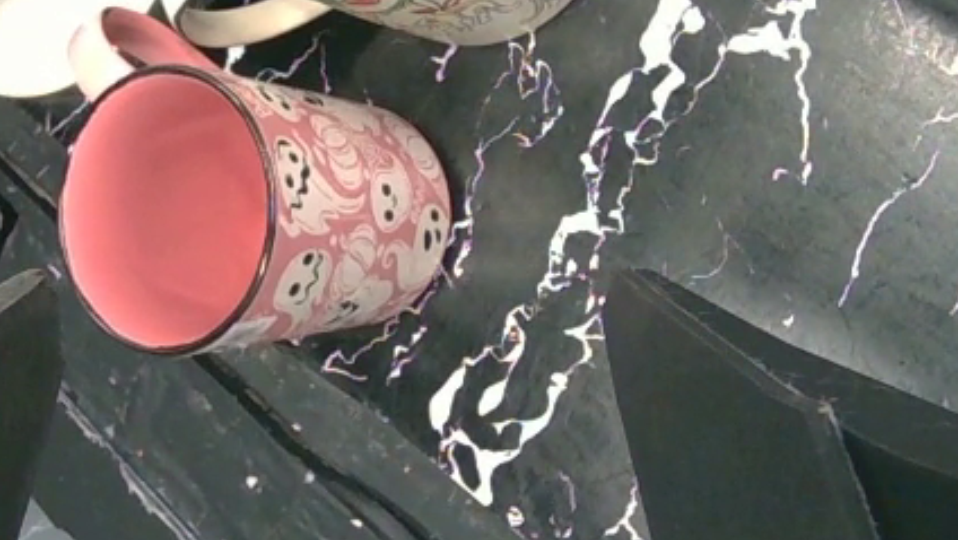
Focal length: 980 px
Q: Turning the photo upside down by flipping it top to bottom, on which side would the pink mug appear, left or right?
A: left
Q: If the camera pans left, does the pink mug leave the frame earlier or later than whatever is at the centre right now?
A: later
